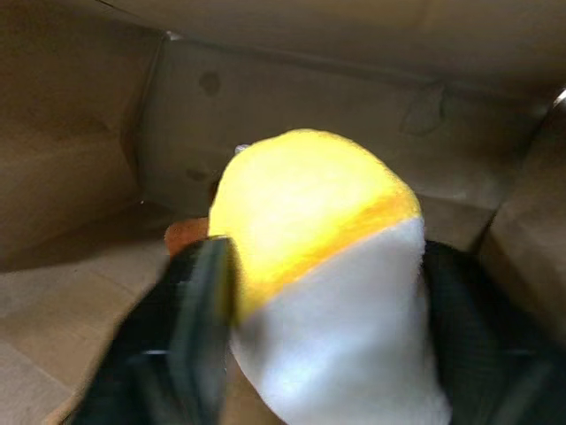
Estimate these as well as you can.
The estimated depth of the spot at pixel x=355, y=290 from the camera is 71 millimeters.
Measured point to point, the spot at pixel x=355, y=290 and the yellow-and-white plush toy at pixel x=310, y=265 are 10 millimeters apart.
The image puts the yellow-and-white plush toy at pixel x=310, y=265 at a depth of 71 millimeters.
